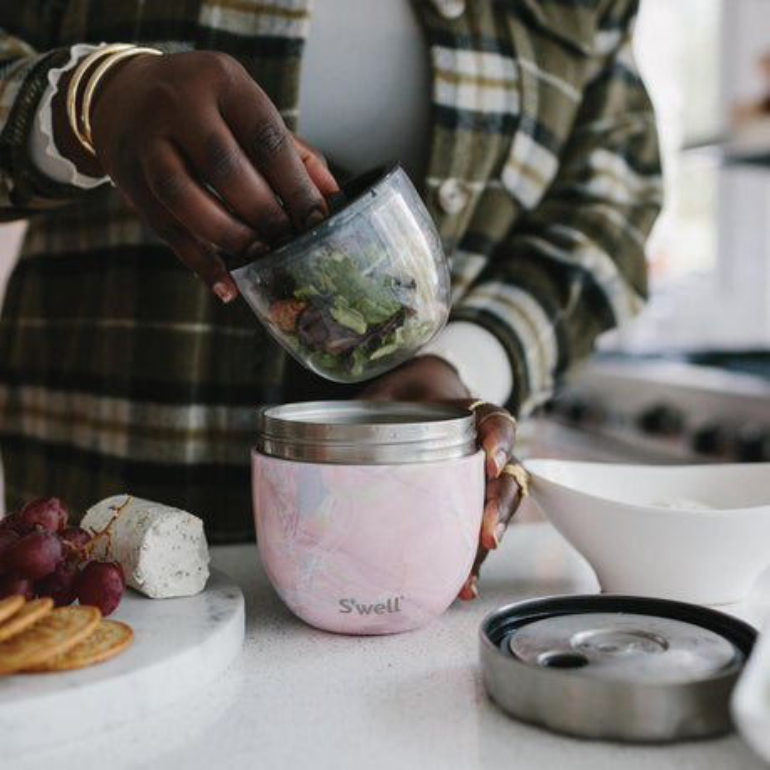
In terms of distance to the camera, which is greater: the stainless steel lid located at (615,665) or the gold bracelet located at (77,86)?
The gold bracelet
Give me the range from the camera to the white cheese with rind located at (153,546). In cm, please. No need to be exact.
About 67 cm
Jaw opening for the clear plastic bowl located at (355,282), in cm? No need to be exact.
About 9 cm
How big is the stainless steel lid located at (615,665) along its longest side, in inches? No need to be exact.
About 4 in
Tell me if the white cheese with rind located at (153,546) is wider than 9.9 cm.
No
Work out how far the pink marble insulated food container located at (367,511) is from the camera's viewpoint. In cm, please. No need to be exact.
About 64 cm
